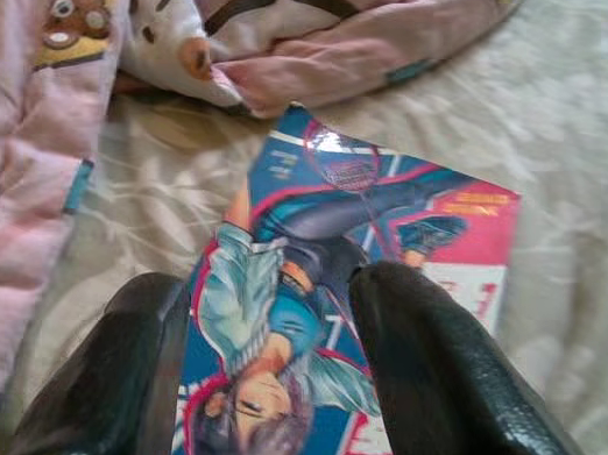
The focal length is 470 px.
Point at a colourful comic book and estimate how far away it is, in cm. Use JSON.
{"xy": [282, 439], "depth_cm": 17.6}
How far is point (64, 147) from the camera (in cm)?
22.5
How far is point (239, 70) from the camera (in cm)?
24.8
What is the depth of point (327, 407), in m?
0.181
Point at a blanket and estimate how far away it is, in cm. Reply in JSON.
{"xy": [256, 49], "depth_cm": 25.5}
